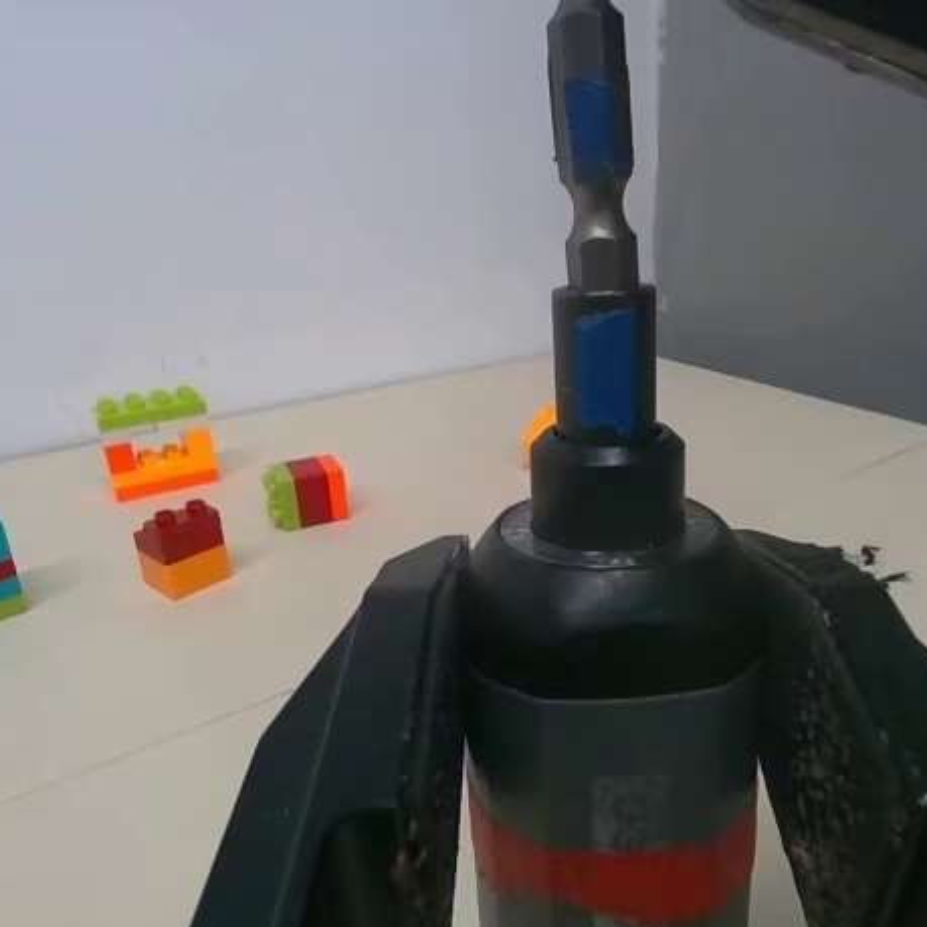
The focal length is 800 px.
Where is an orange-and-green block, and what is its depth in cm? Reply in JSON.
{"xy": [305, 489], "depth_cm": 43.8}
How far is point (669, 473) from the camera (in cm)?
8.1
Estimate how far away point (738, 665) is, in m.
0.08
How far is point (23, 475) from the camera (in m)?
0.53
